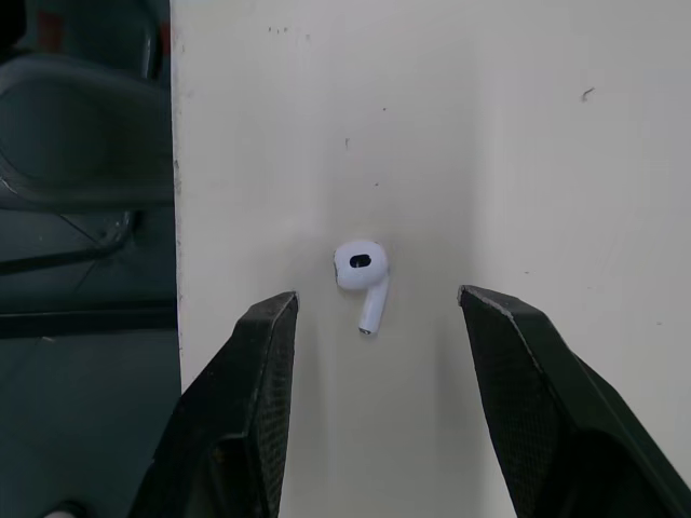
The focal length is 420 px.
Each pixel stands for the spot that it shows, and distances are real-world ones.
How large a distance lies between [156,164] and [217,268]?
0.165 metres

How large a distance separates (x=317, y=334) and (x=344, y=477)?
0.053 m

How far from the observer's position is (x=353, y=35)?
0.125 meters

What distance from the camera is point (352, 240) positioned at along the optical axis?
0.444ft

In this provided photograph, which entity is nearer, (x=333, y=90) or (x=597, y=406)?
(x=597, y=406)

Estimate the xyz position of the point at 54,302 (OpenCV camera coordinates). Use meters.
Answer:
(-0.569, 0.082, 0.810)

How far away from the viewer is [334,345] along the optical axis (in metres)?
0.141

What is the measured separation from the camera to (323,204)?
133mm

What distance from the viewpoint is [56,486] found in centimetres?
85.3

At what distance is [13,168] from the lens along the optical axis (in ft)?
0.735

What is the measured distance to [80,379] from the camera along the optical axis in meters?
0.816

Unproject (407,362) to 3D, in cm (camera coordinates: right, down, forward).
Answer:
(2.0, 3.5, 14.3)

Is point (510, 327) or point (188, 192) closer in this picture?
point (510, 327)

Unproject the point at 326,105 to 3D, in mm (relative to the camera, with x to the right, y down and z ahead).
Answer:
(-6, -47, 128)

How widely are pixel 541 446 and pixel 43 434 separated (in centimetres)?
104.7

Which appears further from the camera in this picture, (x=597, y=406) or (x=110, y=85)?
(x=110, y=85)

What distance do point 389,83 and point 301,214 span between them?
0.048 meters

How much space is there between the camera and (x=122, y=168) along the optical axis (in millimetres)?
257

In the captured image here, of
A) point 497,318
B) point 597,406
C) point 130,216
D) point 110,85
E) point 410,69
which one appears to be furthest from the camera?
point 130,216

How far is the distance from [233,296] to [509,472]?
9.4 cm

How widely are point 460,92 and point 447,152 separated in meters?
0.019

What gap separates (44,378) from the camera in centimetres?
81.1

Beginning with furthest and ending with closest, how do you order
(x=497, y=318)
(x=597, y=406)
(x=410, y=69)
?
(x=410, y=69), (x=497, y=318), (x=597, y=406)
